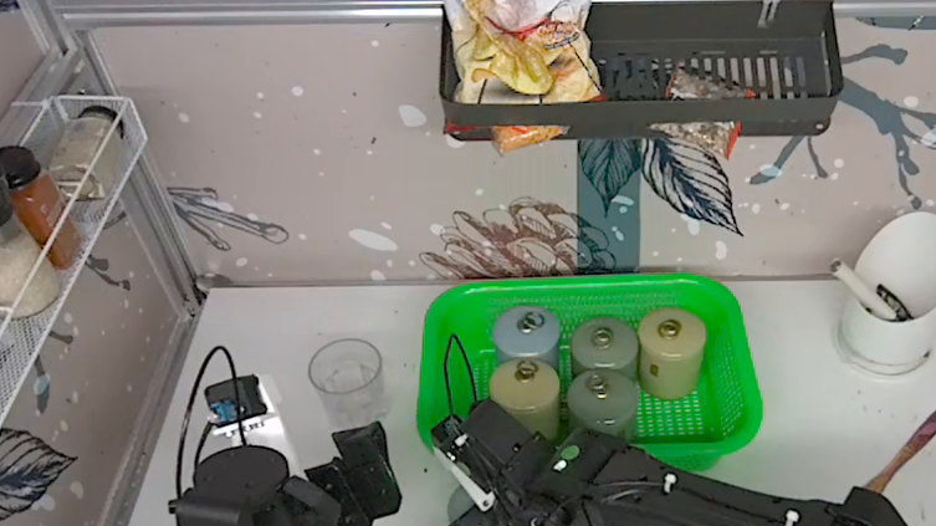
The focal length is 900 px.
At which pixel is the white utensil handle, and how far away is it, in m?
(871, 300), 1.061 m
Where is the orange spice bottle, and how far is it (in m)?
(36, 202), 0.763 m
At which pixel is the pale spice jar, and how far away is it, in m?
(81, 142), 0.875 m
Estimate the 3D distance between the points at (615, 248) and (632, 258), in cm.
3.0
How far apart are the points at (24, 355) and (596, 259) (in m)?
0.71
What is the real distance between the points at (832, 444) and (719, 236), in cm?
33.9
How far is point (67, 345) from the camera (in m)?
1.01
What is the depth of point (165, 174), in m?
1.14
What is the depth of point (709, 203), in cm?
120.1
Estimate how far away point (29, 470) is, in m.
0.93
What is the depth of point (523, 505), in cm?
69.9
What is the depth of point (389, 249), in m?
1.24
